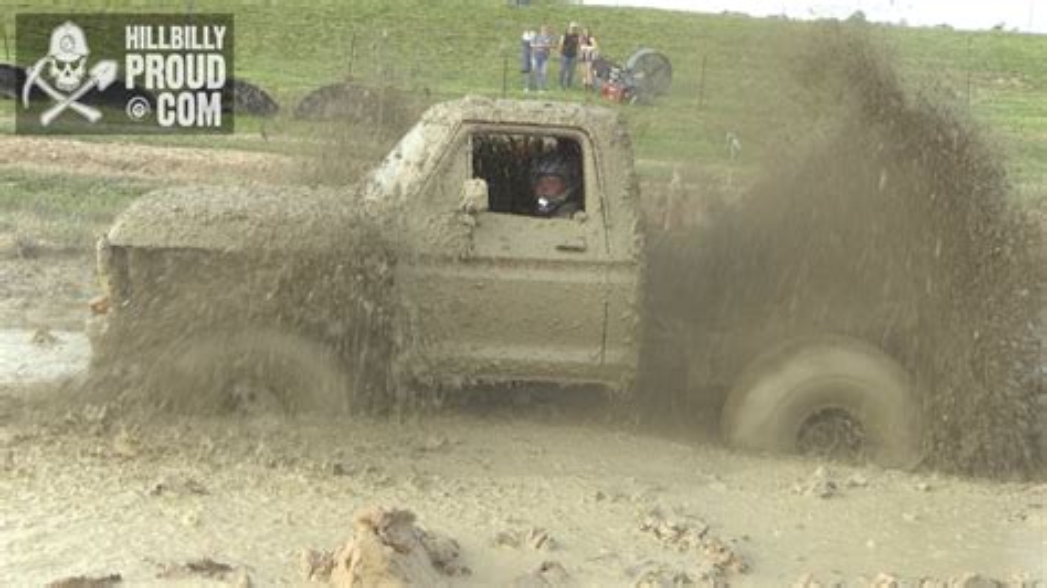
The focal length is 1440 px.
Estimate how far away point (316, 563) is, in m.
5.621
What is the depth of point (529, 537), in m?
6.246
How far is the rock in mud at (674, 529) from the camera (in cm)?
649.4
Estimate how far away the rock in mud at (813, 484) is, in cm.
731.1
